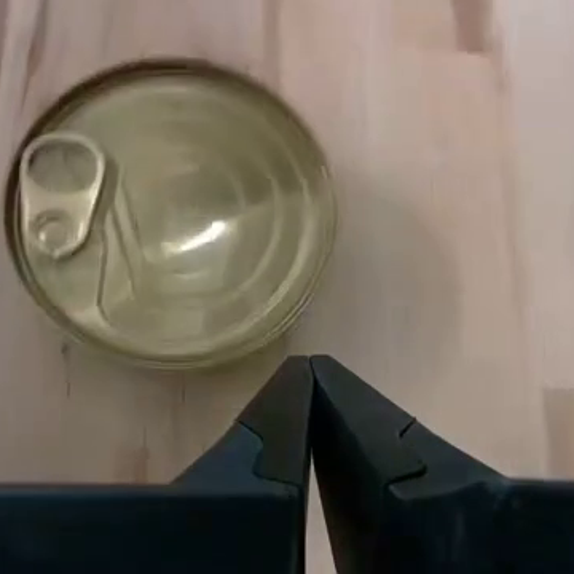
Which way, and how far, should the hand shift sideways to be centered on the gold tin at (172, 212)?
1.4 in to the left.

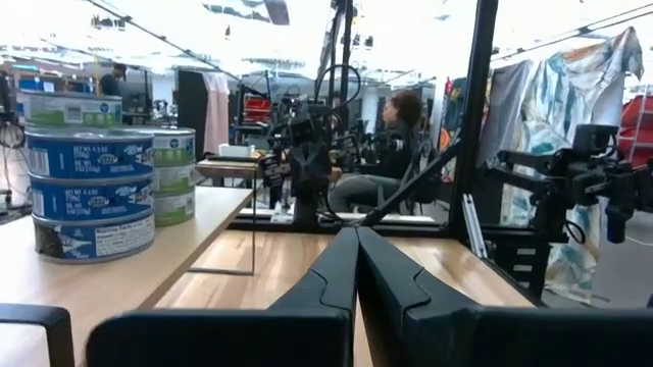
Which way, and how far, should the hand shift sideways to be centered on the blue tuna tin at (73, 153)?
7.5 in to the left.

